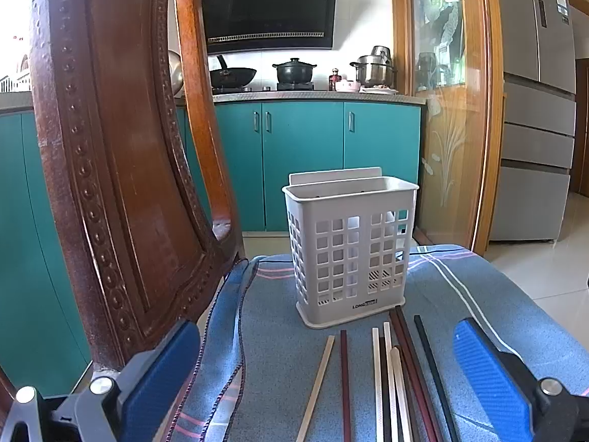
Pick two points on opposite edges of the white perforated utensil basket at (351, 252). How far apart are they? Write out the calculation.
True span: about 18.6 cm
Edge pixels: (348, 170), (365, 316)
Span in pixels = sqrt((365 - 348)^2 + (316 - 170)^2) = 147 px
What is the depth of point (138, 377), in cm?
7.1
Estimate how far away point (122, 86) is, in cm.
19.2
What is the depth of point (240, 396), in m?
0.251
